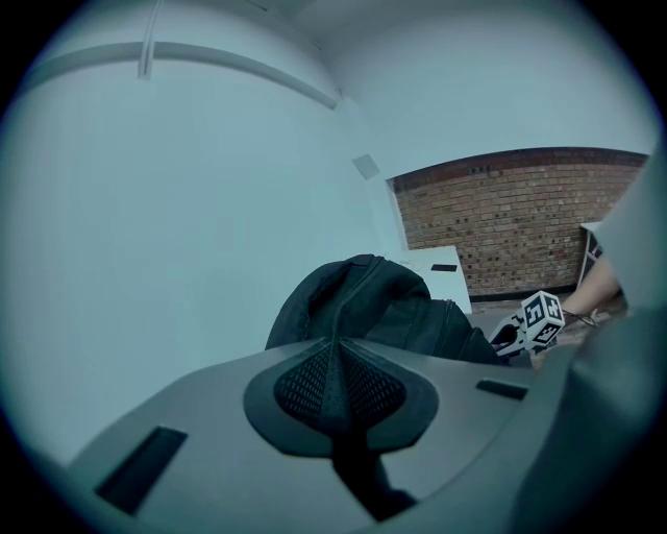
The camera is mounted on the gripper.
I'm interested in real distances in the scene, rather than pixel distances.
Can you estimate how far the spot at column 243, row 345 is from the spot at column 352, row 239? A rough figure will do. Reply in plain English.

That's roughly 782 mm.

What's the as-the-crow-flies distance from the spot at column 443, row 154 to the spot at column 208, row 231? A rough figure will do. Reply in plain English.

Straight line: 1478 mm.

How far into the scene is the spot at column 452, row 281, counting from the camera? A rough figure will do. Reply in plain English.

The spot at column 452, row 281 sits about 769 mm away.

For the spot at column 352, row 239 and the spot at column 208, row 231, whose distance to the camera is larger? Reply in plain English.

The spot at column 352, row 239 is more distant.

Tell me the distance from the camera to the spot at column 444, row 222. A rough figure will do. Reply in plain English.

Around 1219 mm.

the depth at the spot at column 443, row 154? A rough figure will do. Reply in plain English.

About 905 mm from the camera.

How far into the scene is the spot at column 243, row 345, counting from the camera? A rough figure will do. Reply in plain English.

About 398 mm.

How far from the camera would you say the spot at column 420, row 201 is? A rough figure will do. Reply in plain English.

I'd say 1256 mm.

